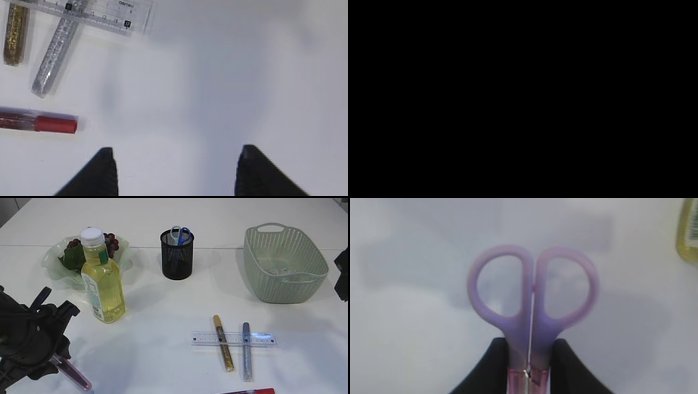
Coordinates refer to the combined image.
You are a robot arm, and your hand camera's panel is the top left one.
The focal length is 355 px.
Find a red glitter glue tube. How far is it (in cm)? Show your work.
Position in the image: (10, 117)
Edge pixels: (10, 128), (12, 107)
Span in pixels = sqrt((12 - 10)**2 + (128 - 107)**2) = 21 px
Real span ~ 1.9 cm
Depth = focal length * real span / span in pixels = 355 * 1.9 / 21 = 32.1 cm
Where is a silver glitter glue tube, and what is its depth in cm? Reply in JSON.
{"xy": [65, 33], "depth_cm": 30.5}
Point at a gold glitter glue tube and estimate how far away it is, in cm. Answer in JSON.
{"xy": [21, 1], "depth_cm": 29.9}
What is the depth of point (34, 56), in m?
0.312
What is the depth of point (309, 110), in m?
0.323
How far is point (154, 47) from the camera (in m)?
0.315
